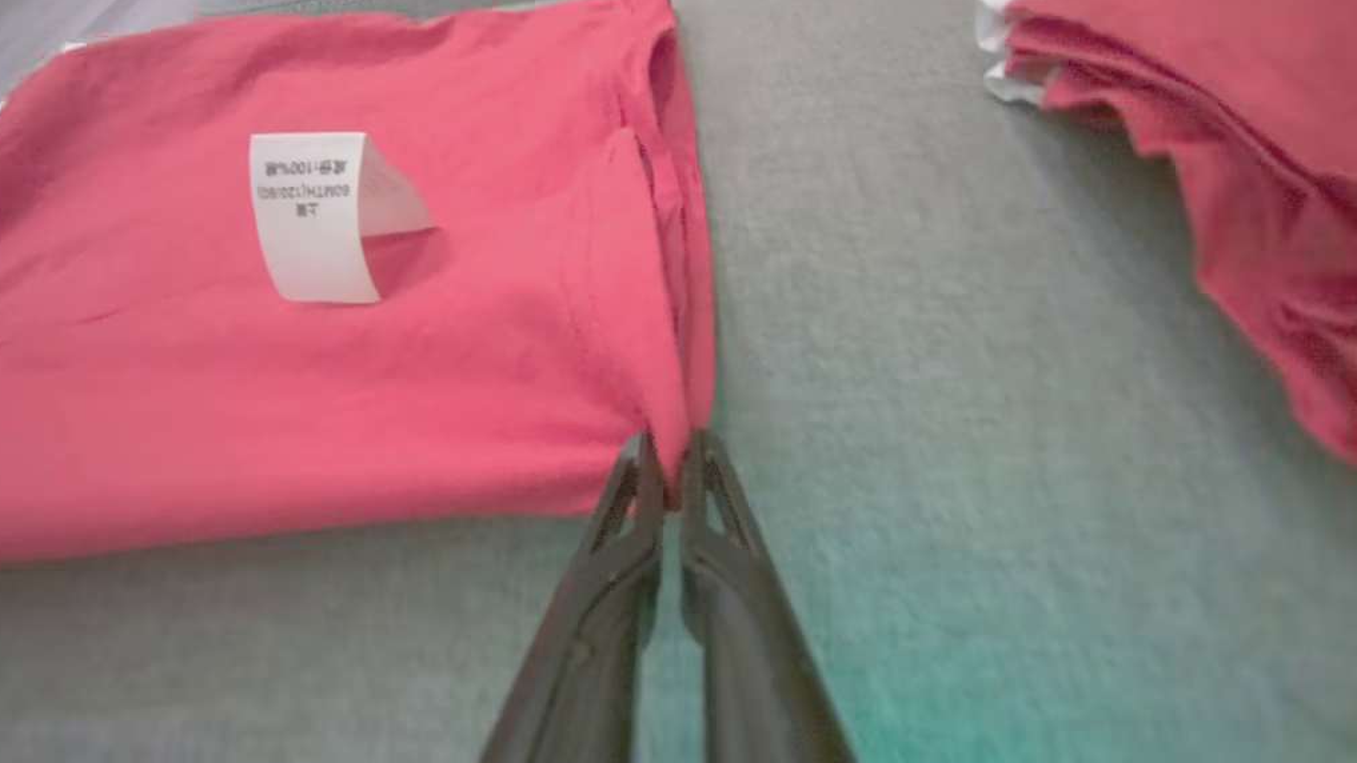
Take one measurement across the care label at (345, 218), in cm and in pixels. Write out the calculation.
Physical span ≈ 3.9 cm
Edges: (255, 218), (431, 218)
Span in the image = 431 − 255 = 176 px
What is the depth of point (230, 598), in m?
0.13
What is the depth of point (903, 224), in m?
0.16
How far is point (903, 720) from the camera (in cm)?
10.4
